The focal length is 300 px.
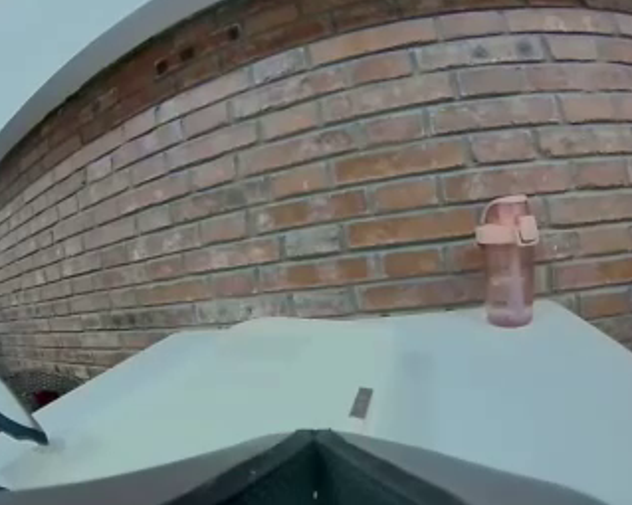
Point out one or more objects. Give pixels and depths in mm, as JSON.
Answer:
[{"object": "bottle", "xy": [506, 262], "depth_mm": 377}]

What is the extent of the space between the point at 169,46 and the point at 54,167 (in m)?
0.528

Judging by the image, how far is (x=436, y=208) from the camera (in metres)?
0.490

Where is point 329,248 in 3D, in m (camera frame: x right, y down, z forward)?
(0.026, -0.008, 0.548)

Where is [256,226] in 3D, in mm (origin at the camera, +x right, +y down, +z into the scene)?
(-117, -52, 582)

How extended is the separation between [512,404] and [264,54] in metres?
0.682

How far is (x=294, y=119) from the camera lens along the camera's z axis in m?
0.537

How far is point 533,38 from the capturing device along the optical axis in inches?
15.77

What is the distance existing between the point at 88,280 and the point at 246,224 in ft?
1.824

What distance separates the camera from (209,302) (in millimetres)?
632

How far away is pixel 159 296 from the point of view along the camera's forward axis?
26.32 inches

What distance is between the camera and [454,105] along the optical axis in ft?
1.511

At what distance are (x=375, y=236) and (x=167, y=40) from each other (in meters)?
0.653

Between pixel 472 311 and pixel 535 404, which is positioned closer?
pixel 535 404

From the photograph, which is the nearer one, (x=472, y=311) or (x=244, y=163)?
(x=472, y=311)

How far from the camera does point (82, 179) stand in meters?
0.704

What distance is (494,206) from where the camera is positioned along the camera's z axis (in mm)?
382

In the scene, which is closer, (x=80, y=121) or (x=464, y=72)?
(x=464, y=72)
